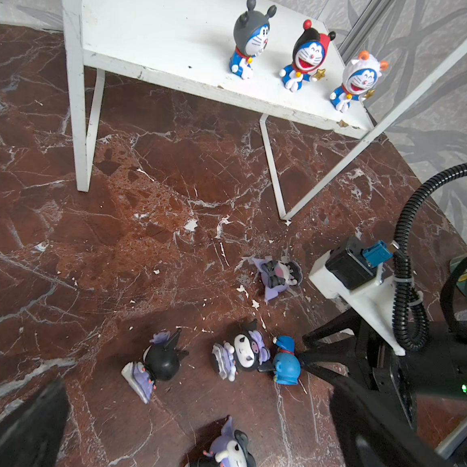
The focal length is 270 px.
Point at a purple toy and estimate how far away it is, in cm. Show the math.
Location: (247, 353)
Endpoints: (217, 362), (263, 341)
Size in the image = sqrt((263 - 217)^2 + (362 - 341)^2) = 51 px
Real size: about 5.3 cm
Depth = focal length * real size / size in the image = 270 * 5.3 / 51 = 28.1 cm
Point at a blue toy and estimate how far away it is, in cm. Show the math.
Location: (253, 25)
Endpoints: (233, 34), (266, 43)
Size in the image = sqrt((266 - 233)^2 + (43 - 34)^2) = 34 px
Real size: about 2.8 cm
Depth = focal length * real size / size in the image = 270 * 2.8 / 34 = 22.2 cm
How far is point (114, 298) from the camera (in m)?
0.288
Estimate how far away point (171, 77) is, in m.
0.218
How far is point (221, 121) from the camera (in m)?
0.471
